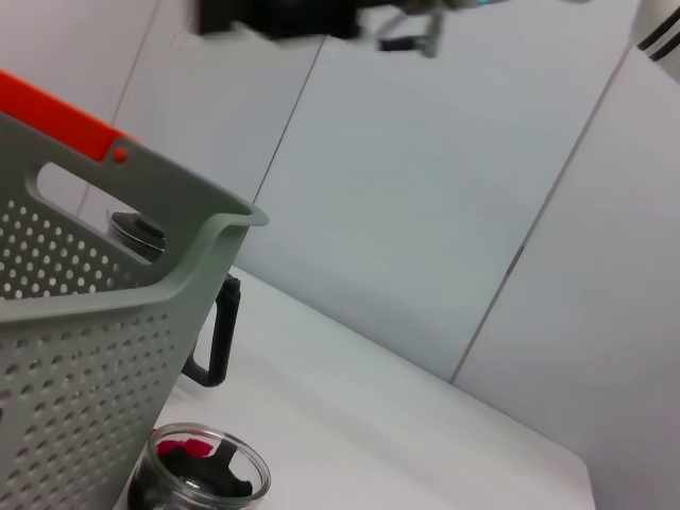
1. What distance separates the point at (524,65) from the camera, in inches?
The depth is 33.3 in.
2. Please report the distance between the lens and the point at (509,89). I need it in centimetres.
85.3 cm or so.
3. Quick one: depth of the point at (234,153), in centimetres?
97.2 cm, roughly.
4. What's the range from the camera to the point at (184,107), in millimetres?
Close to 988 mm.
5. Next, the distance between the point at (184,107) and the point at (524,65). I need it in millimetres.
494 mm or so.
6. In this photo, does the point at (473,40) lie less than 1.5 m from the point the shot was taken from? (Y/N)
Y
